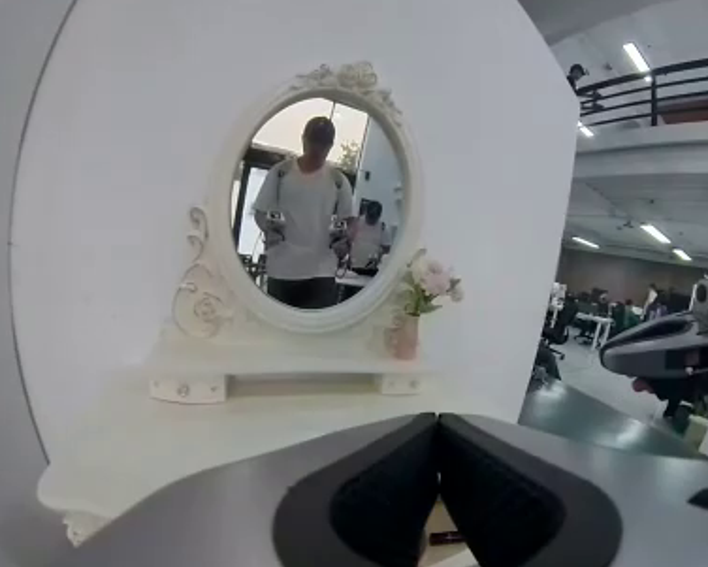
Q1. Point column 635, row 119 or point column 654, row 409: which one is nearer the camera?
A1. point column 635, row 119

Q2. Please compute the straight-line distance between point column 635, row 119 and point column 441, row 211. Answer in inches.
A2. 127.9

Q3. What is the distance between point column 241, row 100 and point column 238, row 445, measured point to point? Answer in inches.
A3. 28.5

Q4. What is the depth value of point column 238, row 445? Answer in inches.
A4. 20.3

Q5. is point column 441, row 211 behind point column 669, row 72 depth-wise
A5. no

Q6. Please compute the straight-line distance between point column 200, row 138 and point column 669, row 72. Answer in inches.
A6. 160.5

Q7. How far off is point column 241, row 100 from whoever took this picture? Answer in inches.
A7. 23.9

